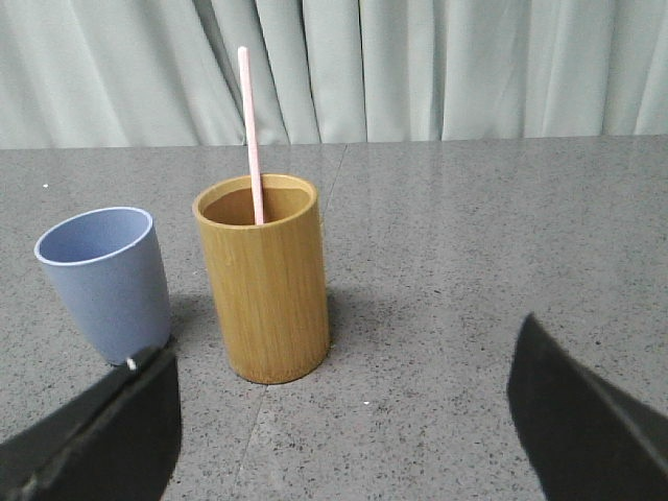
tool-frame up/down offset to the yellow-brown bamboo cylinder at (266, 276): down: 6.4 centimetres
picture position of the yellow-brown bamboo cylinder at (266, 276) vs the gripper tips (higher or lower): higher
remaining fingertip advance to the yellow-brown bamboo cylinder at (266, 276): 19.5 centimetres
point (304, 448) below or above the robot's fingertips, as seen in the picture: below
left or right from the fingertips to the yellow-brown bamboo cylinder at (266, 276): left
